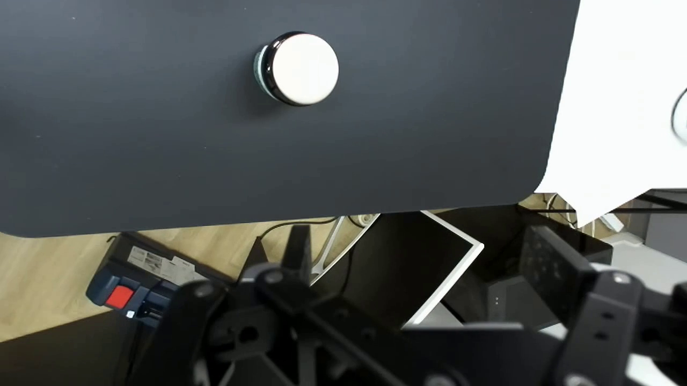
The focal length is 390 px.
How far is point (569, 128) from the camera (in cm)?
58.1
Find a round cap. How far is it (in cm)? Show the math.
Position in the image: (304, 62)
Endpoints: (289, 37), (321, 100)
Apparent size = sqrt((321 - 289)^2 + (100 - 37)^2) = 71 px
Actual size ≈ 5.4 cm
Depth = focal length * actual size / apparent size = 390 * 5.4 / 71 = 29.7 cm
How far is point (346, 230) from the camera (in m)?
1.378
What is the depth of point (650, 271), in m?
1.577
